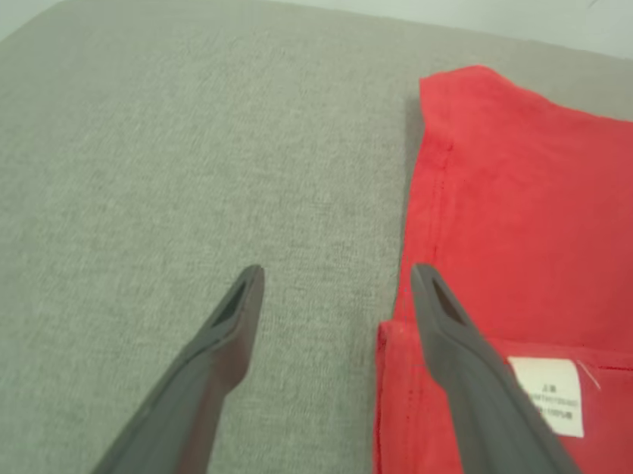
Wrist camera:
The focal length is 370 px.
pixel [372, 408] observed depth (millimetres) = 147
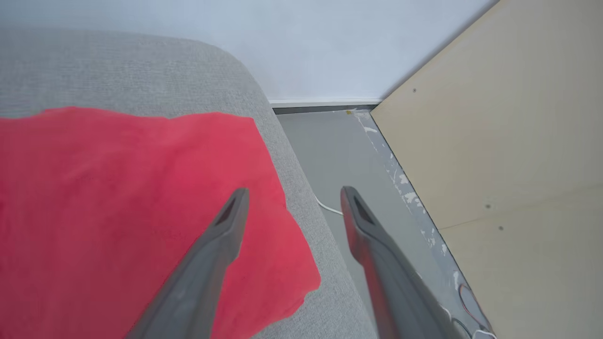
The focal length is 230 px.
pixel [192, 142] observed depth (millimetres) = 176
